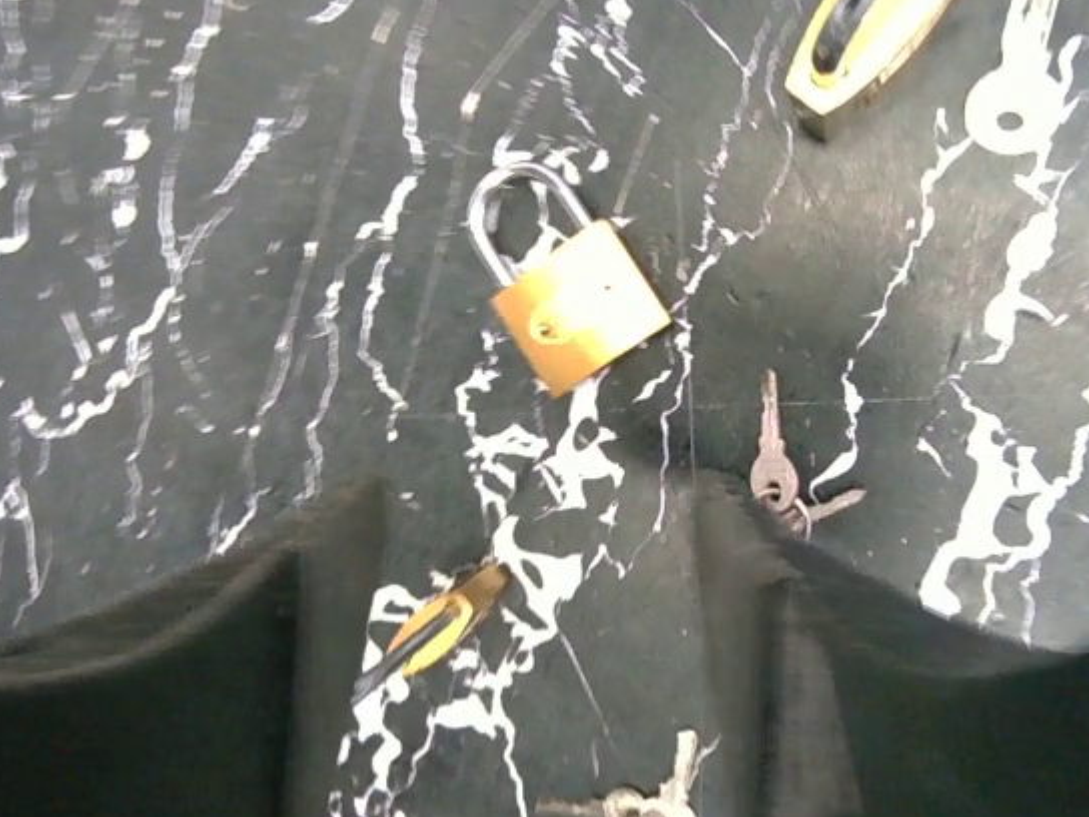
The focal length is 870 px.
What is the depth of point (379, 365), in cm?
24.9
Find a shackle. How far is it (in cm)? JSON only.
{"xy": [517, 171], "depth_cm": 22.4}
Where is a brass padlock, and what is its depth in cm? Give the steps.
Pixel: (581, 309)
Endpoints: (492, 170), (614, 361)
Size in the image = √((614 - 492)² + (361 - 170)²) = 227 px
Real size ≈ 6.1 cm
Depth = focal length · real size / size in the image = 870 · 6.1 / 227 = 23.4 cm
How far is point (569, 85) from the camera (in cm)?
22.2
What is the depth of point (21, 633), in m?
0.31
